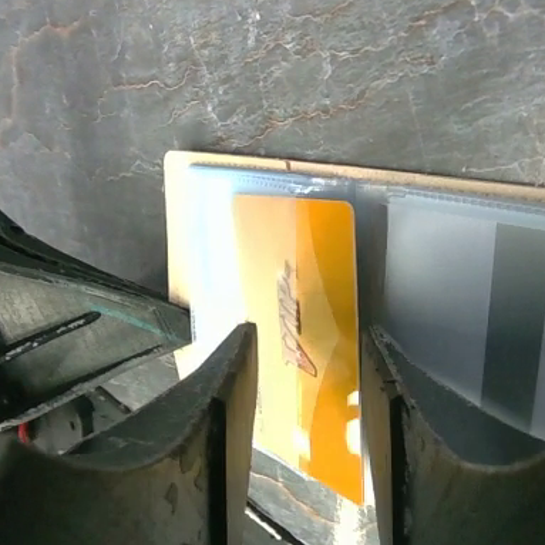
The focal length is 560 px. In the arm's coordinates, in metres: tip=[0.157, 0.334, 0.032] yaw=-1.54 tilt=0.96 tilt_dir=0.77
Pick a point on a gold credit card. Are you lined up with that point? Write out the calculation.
Gold credit card: at (295, 242)
Going straight down, the gripper lands at: (340, 327)
Error right in the image ≈ -0.015 m
Error up in the image ≈ 0.022 m
Image right, in the arm's axes = (cos(yaw), sin(yaw)) = (cos(-1.54), sin(-1.54)) = (0.031, -1.000)
Image up, in the arm's axes = (-sin(yaw), cos(yaw)) = (1.000, 0.031)
Move = error right * image right + error up * image up = -0.015 * (0.031, -1.000) + 0.022 * (1.000, 0.031) = (0.022, 0.016) m
Target = tip + move = (0.157, 0.334) + (0.022, 0.016) = (0.179, 0.350) m
Distance to move = sqrt(0.022^2 + 0.016^2) = 0.027 m
Lined up (within 0.02 m)? 0.027 >= 0.02, so no
